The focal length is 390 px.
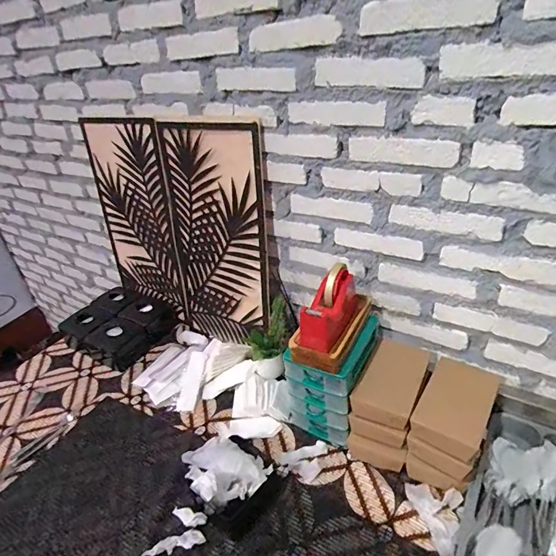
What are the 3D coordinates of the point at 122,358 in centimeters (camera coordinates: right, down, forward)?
(-46.1, 23.8, 115.6)

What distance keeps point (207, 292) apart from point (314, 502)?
1.915 ft

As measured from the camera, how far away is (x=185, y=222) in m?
1.044

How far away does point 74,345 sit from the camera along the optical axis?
1.181m

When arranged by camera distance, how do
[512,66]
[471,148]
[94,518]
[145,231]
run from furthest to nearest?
[145,231] → [94,518] → [471,148] → [512,66]

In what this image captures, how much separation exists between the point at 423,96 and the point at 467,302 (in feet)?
1.264

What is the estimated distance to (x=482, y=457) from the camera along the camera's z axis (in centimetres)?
70.4

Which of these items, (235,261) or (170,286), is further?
(170,286)

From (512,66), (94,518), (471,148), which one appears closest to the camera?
(512,66)

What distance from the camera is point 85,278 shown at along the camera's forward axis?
173.5 cm

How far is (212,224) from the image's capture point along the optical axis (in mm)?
998

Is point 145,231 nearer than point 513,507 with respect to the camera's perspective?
No

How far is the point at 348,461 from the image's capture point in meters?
0.790

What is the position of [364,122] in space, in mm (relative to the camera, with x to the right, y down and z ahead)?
(154, -275, 693)

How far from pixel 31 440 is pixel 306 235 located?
80.0 centimetres

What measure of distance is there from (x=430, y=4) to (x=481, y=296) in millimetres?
487

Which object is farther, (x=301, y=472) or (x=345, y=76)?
(x=301, y=472)

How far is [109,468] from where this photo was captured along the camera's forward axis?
850 mm

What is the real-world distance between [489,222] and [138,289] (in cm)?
104.1

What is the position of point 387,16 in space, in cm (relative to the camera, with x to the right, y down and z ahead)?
(16.5, -39.4, 58.9)

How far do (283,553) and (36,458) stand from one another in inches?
23.34

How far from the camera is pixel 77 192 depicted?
1370 mm

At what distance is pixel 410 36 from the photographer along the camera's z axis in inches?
23.04
